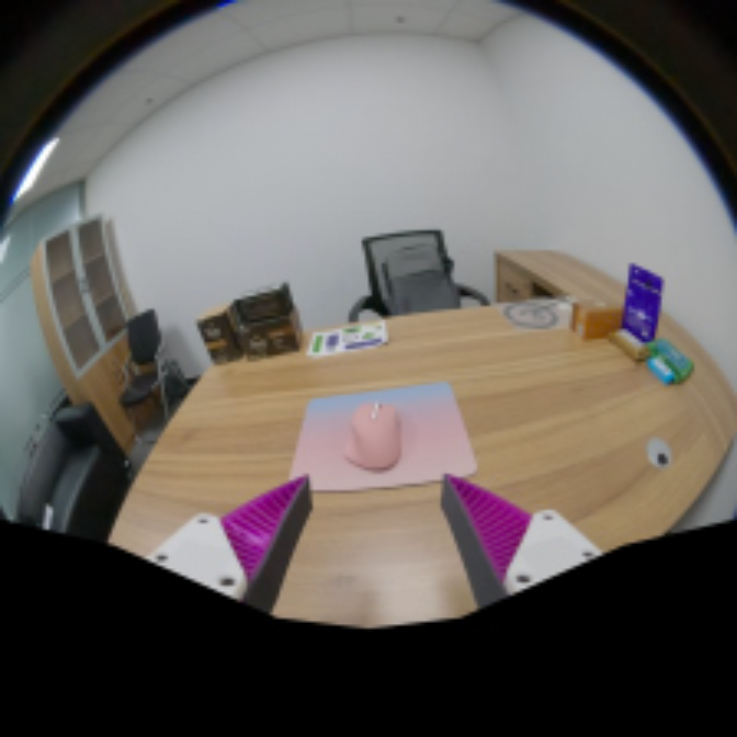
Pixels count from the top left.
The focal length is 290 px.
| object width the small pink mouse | 6.9 cm |
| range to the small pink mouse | 38.2 cm |
